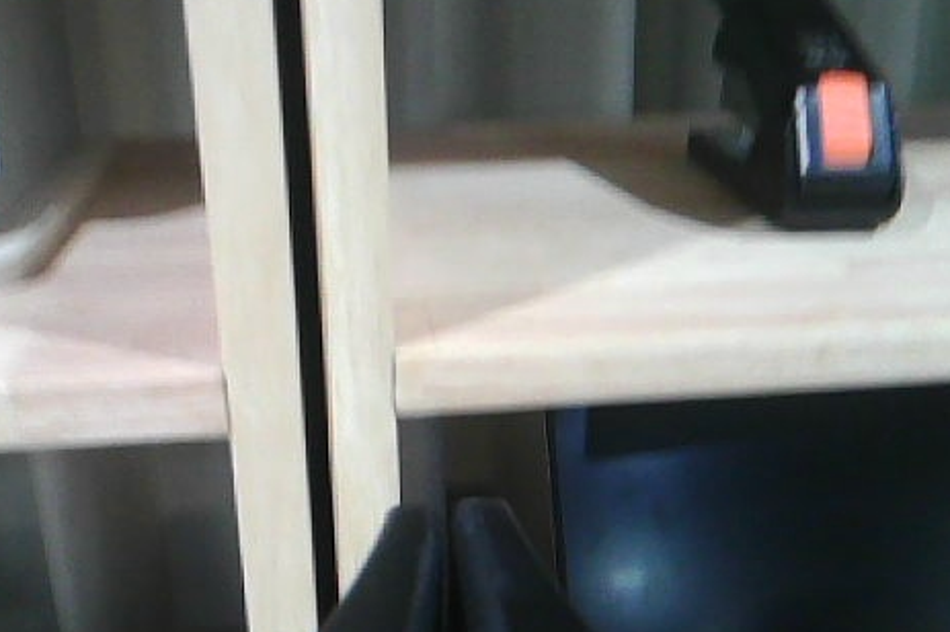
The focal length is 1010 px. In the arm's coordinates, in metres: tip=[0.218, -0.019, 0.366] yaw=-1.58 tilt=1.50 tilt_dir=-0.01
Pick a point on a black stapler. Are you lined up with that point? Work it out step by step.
Black stapler: pixel (811, 156)
Going straight down, the gripper lands at: (440, 570)
Gap right in the picture ≈ 0.132 m
Gap up in the picture ≈ 0.240 m
Picture right, in the arm's axes = (cos(yaw), sin(yaw)) = (cos(-1.58), sin(-1.58)) = (-0.009, -1.000)
Picture up, in the arm's axes = (-sin(yaw), cos(yaw)) = (1.000, -0.009)
Move = gap right × picture right + gap up × picture up = 0.132 × (-0.009, -1.000) + 0.240 × (1.000, -0.009) = (0.239, -0.134) m
Target = tip + move = (0.218, -0.019) + (0.239, -0.134) = (0.457, -0.153) m
Length of the move = √(0.239² + (-0.134)²) = 0.274 m
Lined up (within 0.02 m)? 0.274 ≥ 0.02, so no
